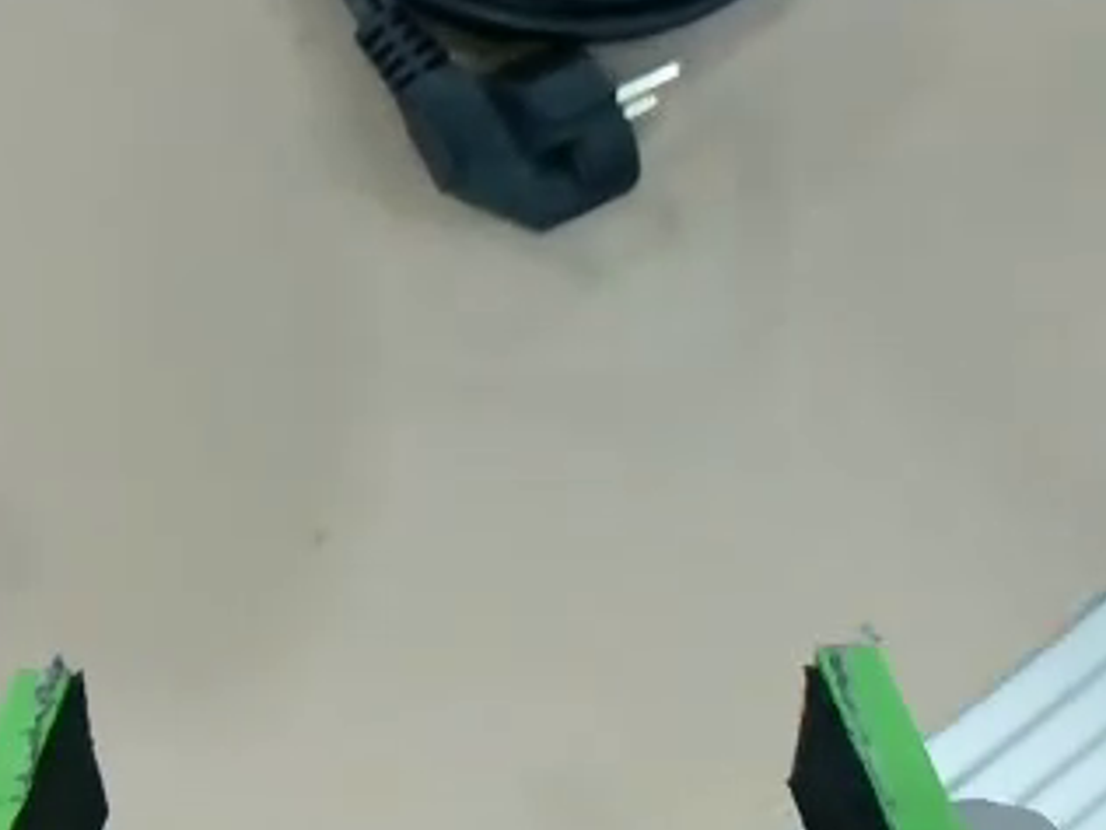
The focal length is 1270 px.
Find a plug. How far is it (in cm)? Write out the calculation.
Pixel: (530, 138)
Endpoints: (486, 209), (516, 62)
Size in the image = √((516 - 486)² + (209 - 62)²) = 150 px
Physical size ≈ 3.1 cm
Depth = focal length × physical size / size in the image = 1270 × 3.1 / 150 = 26.2 cm
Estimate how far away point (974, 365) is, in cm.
30.4
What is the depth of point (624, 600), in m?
0.302
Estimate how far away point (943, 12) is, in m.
0.294
